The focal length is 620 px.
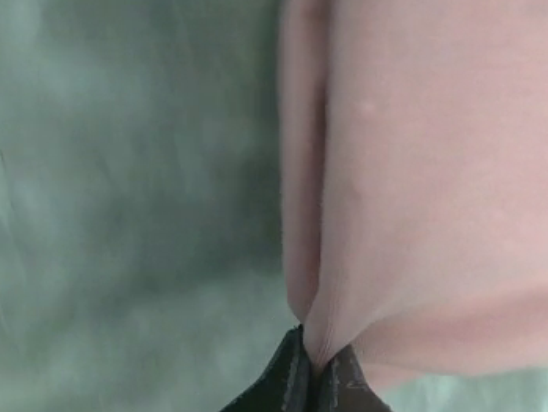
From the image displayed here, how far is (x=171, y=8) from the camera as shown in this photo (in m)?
0.151

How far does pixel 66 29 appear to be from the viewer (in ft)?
0.475

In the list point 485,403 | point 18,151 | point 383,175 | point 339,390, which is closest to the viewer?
point 339,390

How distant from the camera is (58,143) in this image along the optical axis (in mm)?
154

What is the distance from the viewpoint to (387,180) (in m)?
0.173

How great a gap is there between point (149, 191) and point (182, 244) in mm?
19

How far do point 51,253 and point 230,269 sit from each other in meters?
0.050

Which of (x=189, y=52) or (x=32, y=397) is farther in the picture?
(x=32, y=397)

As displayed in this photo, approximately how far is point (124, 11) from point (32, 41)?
0.021 metres

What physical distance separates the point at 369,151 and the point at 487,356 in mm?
82

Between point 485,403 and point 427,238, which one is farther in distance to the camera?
point 485,403

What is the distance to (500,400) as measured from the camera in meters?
0.278

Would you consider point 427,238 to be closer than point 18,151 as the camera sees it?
No

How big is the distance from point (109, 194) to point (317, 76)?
6.2 centimetres

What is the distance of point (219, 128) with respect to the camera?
0.550ft

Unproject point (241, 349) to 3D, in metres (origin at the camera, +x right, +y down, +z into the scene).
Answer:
(-0.011, 0.047, 0.202)

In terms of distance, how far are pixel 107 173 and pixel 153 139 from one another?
14 mm

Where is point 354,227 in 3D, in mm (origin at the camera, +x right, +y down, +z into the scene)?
(22, 6, 169)

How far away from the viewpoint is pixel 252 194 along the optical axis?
0.179m

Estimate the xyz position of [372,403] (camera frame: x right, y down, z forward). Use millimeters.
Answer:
(16, 31, 94)

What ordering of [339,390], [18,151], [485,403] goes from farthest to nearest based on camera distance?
[485,403] > [18,151] > [339,390]

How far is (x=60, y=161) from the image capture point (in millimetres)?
156

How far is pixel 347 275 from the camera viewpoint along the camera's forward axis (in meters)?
0.165
